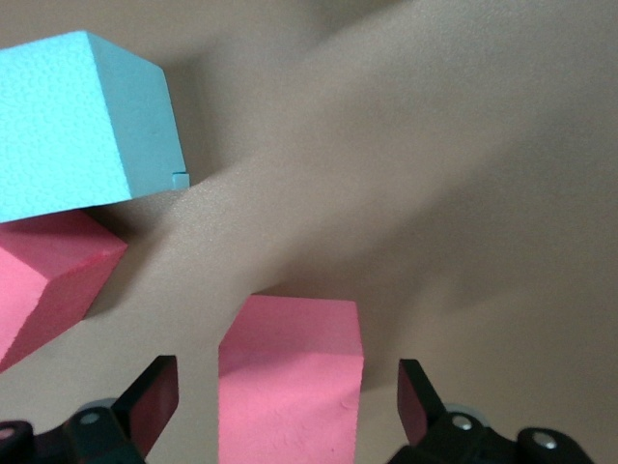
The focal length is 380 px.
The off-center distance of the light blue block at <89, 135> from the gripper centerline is 2.8 in to the left.
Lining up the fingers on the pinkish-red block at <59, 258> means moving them 4.0 in to the left and 2.1 in up.
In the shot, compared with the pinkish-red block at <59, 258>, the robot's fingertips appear lower.
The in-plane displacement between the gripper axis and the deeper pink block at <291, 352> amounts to 0.1 in to the right and 0.7 in up.
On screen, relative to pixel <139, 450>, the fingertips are higher.
